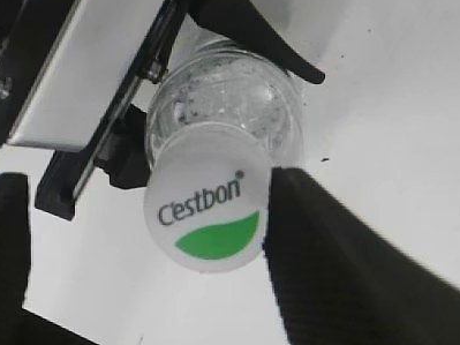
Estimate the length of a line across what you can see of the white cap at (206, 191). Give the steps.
Actual span ~ 3.5 cm
Opposite edges: (201, 271), (212, 123)
Span in the image = sqrt((212 - 201)**2 + (271 - 123)**2) = 148 px
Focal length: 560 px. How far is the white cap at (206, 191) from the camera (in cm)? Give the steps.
Distance from the camera = focal length * actual span / span in the image = 560 * 3.5 / 148 = 13.2 cm
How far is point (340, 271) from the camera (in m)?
0.08
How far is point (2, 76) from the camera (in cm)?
15.6
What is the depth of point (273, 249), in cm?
11.5
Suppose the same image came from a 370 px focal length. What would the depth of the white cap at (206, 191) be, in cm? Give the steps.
Distance from the camera = focal length * actual span / span in the image = 370 * 3.5 / 148 = 8.8 cm
